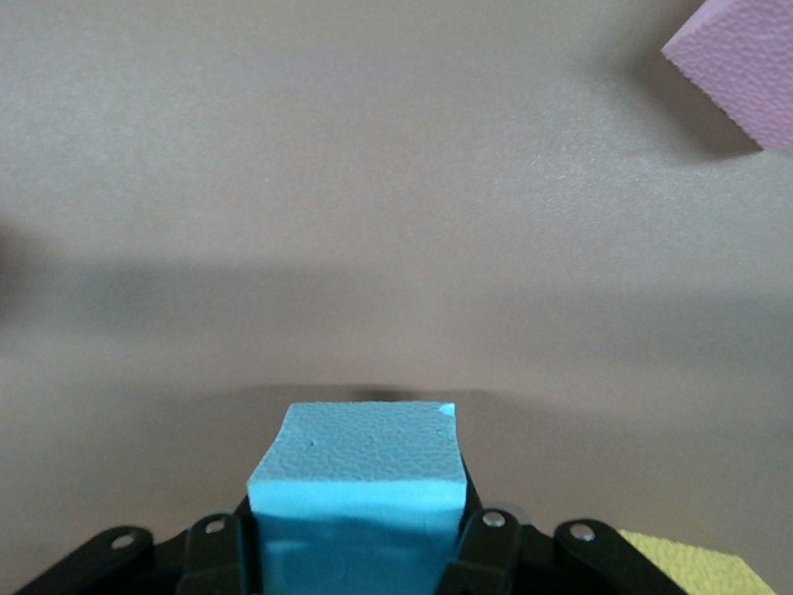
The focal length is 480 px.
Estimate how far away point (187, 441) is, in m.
0.22
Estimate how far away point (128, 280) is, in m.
0.20
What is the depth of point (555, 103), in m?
0.19
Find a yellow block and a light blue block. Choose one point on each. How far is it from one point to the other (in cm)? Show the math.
Yellow block: at (703, 570), depth ~ 20.3 cm
Light blue block: at (356, 490), depth ~ 11.8 cm
Offset across the image ~ 15.6 cm
Depth offset = 20.3 - 11.8 = 8.5 cm
Total distance = sqrt(offset across the image**2 + depth offset**2) = sqrt(15.6**2 + 8.5**2) = 17.8 cm
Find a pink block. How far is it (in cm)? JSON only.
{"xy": [734, 48], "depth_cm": 15.8}
